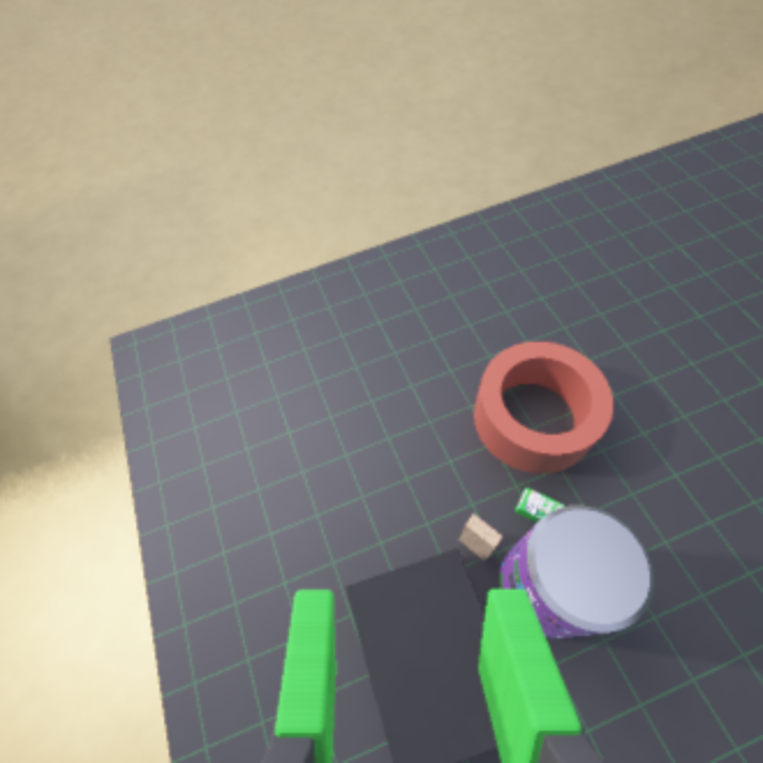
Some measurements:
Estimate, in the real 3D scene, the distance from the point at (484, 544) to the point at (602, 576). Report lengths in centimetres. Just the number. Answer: 9
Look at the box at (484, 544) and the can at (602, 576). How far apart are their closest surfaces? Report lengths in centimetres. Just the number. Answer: 1
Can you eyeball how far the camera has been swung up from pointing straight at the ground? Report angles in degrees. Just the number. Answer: 30
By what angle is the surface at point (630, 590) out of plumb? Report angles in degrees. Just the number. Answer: 90
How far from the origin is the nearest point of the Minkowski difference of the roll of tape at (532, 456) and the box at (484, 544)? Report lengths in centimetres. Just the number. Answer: 7
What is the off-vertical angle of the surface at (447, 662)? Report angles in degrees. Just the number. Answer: 90
